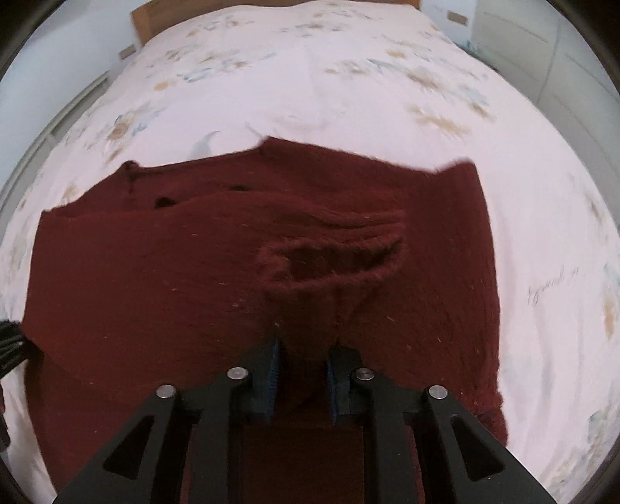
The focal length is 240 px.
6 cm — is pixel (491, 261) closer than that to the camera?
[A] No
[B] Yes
[A] No

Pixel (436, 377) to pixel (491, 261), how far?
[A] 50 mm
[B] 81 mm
[B] 81 mm

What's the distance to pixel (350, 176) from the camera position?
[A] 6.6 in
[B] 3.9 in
[A] 6.6 in

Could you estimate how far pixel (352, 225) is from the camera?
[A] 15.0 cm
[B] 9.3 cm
[A] 15.0 cm

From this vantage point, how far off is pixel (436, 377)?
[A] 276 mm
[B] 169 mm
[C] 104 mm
[C] 104 mm

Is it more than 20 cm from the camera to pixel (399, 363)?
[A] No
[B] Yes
[A] No

